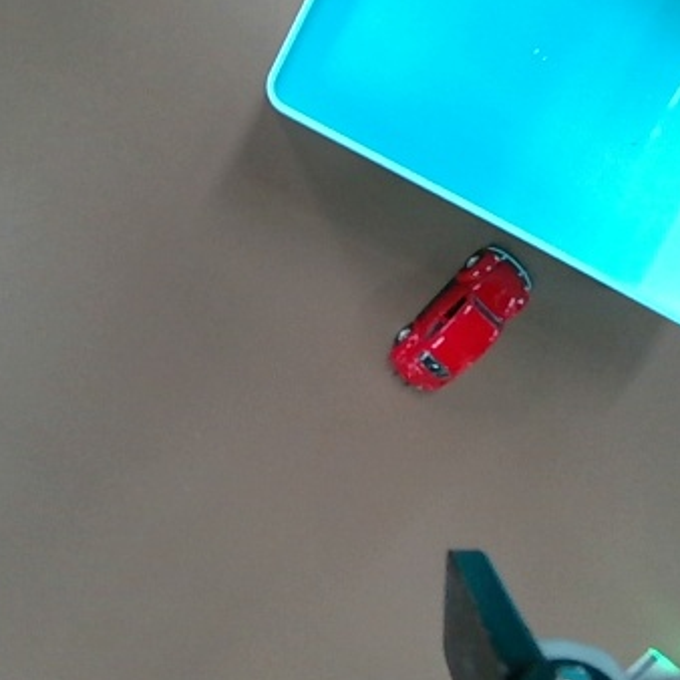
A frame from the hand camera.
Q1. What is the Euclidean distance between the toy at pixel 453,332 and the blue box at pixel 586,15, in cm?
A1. 20.5 cm

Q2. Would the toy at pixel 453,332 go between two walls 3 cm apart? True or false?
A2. False

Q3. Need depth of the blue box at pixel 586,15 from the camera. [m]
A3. 0.453 m

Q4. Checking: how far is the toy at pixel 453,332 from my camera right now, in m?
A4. 0.426 m

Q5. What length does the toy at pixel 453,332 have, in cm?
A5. 9.3 cm

